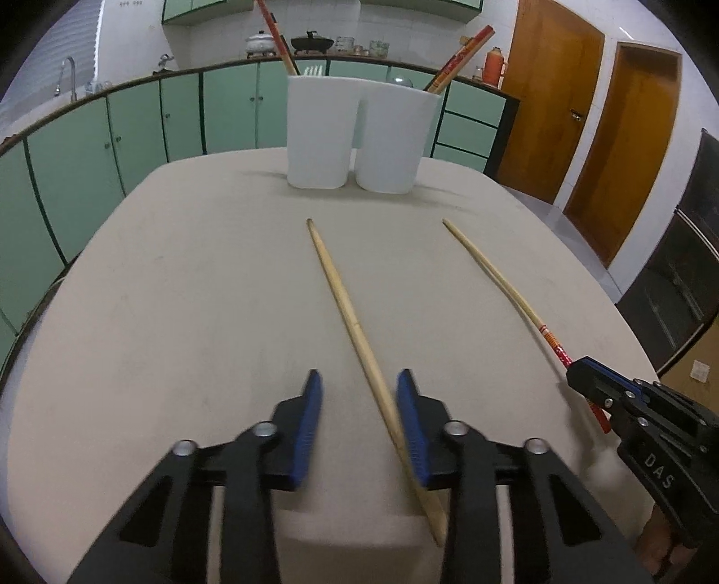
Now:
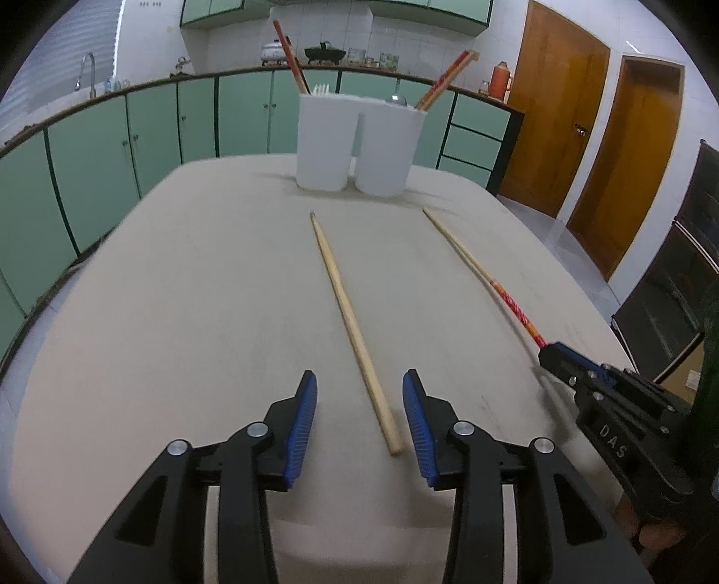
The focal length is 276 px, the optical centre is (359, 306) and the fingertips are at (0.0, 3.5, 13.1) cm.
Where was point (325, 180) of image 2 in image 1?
[321, 177]
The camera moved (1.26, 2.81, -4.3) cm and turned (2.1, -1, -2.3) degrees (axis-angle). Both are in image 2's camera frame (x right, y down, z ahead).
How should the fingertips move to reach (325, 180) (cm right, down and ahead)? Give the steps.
Same point in image 1: (321, 177)
Lens distortion: small
Corrected for the turn = (321, 177) rotated by (-2.1, 1, 2.3) degrees = (331, 188)
Disparity in y = 188 - 180 = 8 px, too small to triangulate
Depth ≈ 31.6 cm
Right of the camera ≈ -4.3 cm
Down from the camera ≈ -15.6 cm
From the fingertips = (right, down, depth) - fingertips = (-4.3, -15.6, 31.6) - (0.0, 3.5, 13.1) = (-4.3, -19.1, 18.5) cm
If I closed now, would that point be between the fingertips? no
